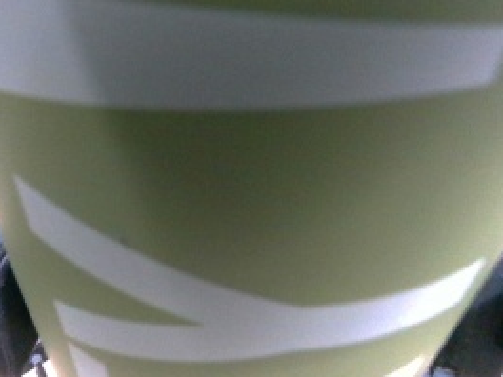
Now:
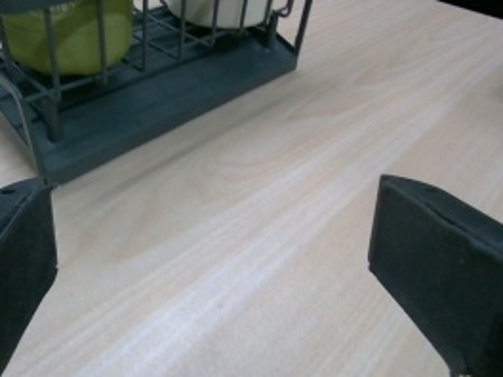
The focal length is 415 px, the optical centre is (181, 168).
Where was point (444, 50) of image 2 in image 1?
out of view
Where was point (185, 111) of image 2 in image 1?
out of view
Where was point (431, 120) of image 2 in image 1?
out of view
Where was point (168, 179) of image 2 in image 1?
out of view
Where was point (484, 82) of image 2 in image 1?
out of view
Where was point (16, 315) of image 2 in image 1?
on the gripper
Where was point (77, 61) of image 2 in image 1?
out of view
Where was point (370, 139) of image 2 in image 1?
out of view
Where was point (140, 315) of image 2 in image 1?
out of view
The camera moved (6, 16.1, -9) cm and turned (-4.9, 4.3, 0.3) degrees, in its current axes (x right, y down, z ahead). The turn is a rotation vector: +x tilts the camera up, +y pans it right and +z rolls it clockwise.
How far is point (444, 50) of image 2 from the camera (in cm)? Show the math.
Same point in image 1: out of view, so can't triangulate
Estimated depth ~ 39.4 cm
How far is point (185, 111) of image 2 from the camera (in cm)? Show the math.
Same point in image 1: out of view, so can't triangulate
Estimated depth ~ 26.8 cm
